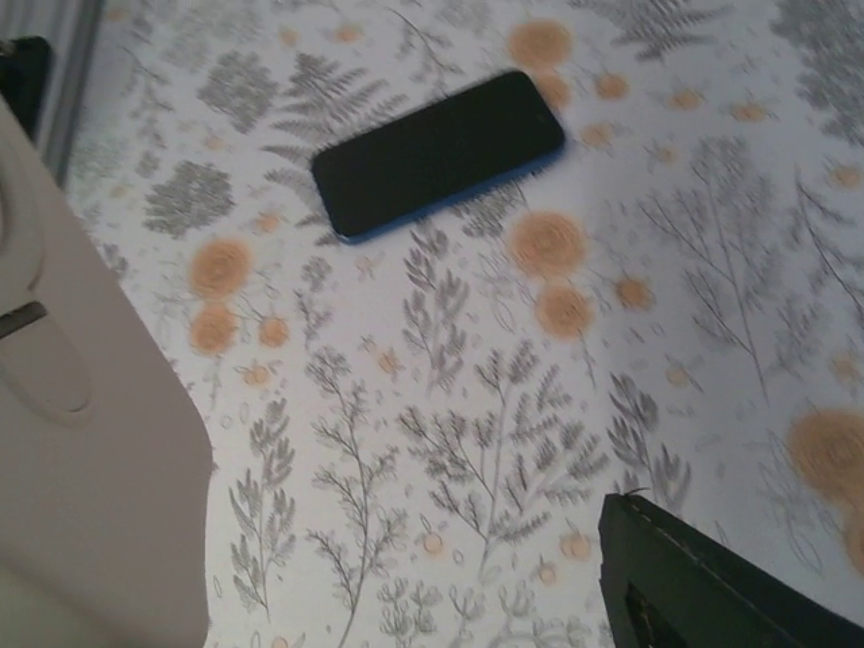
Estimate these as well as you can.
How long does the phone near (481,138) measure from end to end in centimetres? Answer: 15 cm
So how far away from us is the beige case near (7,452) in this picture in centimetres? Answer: 7 cm
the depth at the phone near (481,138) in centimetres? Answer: 35 cm
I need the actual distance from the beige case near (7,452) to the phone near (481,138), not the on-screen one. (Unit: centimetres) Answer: 33 cm
